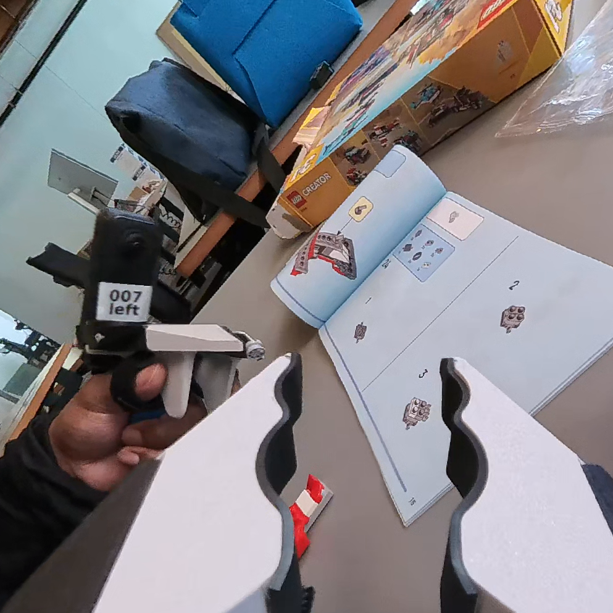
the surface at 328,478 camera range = 24.3 centimetres
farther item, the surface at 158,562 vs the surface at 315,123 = the surface at 315,123
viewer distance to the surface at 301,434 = 29.3 centimetres
